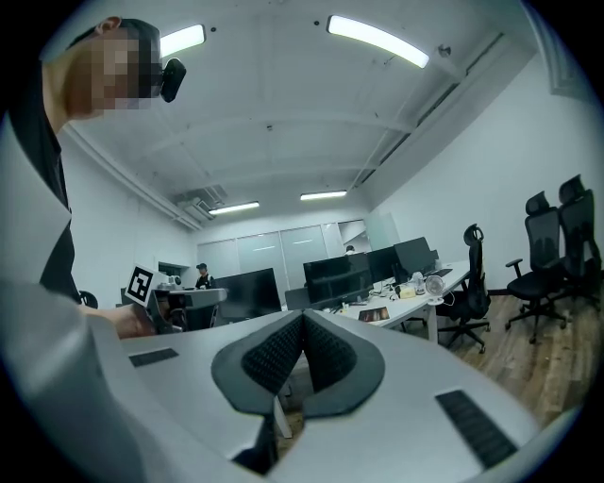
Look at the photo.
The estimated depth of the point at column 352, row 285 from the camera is 121.0 cm.
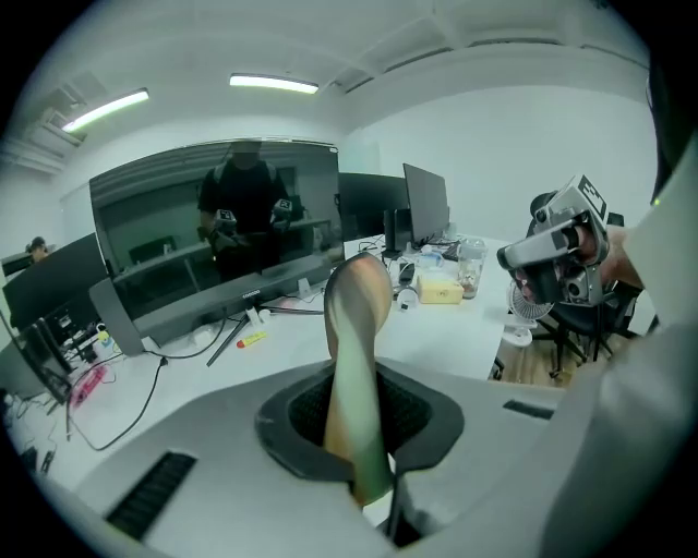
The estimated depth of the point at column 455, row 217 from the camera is 185.2 cm.
